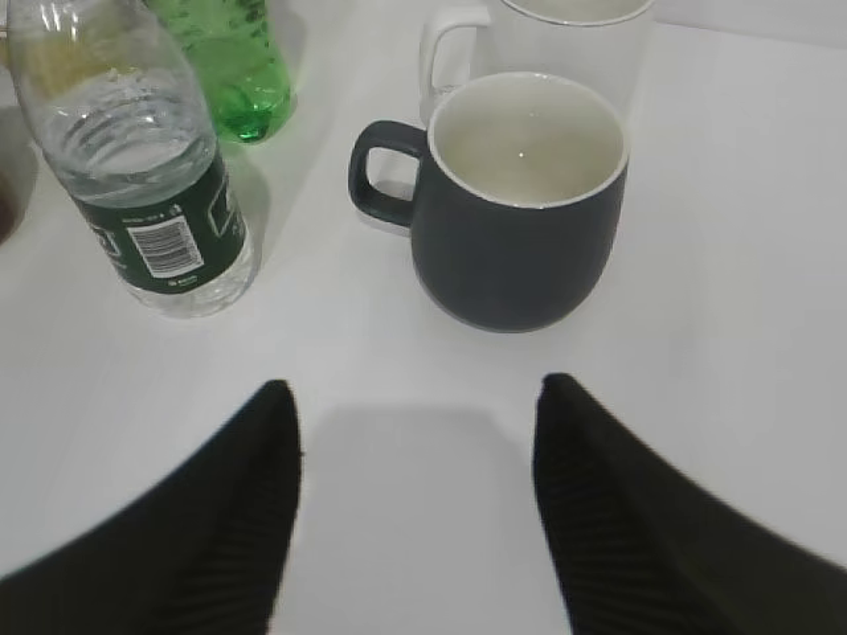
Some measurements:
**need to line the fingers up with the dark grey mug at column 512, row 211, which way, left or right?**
Right.

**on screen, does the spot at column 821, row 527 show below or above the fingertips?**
The spot at column 821, row 527 appears below the fingertips in the image.

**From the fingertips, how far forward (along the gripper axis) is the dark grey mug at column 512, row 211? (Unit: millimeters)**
I'd say 112 mm.

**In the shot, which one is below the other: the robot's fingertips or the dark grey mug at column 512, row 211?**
The robot's fingertips appear below the dark grey mug at column 512, row 211 in the shot.

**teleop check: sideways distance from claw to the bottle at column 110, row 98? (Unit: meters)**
Just about 0.093 m left.

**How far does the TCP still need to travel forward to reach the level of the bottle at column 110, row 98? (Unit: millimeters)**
112 mm.

